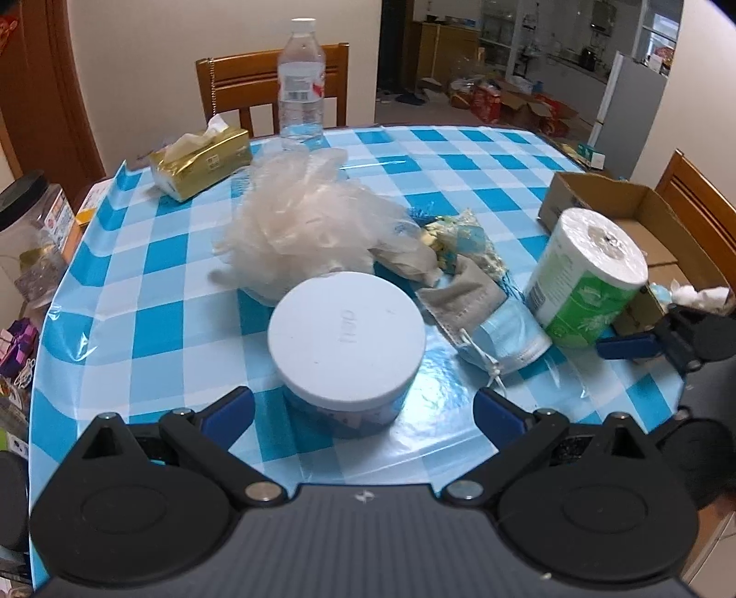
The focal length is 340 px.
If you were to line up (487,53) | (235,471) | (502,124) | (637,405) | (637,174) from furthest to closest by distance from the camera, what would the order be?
(487,53)
(502,124)
(637,174)
(637,405)
(235,471)

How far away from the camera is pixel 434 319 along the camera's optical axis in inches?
12.28

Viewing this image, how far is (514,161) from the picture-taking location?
0.555 metres

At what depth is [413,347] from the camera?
0.209 metres

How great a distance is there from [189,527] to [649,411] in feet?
1.283

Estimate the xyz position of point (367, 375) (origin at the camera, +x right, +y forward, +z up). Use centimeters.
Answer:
(0.2, 19.5, -3.8)

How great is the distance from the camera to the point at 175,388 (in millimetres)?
251

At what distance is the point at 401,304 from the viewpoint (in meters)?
0.229

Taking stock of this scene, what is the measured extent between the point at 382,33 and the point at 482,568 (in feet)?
14.101

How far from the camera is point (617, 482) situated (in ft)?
0.159

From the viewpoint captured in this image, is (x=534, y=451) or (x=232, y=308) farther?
(x=232, y=308)

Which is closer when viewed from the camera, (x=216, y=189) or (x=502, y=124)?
(x=216, y=189)

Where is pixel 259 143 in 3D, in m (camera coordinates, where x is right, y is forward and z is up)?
(-0.184, 0.533, 0.290)

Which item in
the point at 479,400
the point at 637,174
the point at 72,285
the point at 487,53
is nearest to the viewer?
the point at 479,400

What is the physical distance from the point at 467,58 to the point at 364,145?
3715 millimetres

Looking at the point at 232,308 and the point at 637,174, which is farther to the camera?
the point at 637,174

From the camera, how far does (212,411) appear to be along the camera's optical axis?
0.105 m

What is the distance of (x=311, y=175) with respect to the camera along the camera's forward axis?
241mm

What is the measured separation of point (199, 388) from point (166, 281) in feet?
0.464

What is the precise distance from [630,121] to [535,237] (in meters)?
2.135

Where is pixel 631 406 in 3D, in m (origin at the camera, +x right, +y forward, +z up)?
(0.268, 0.256, -0.097)

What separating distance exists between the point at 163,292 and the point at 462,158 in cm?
49.9

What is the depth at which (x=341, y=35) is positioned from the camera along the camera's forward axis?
1526 millimetres
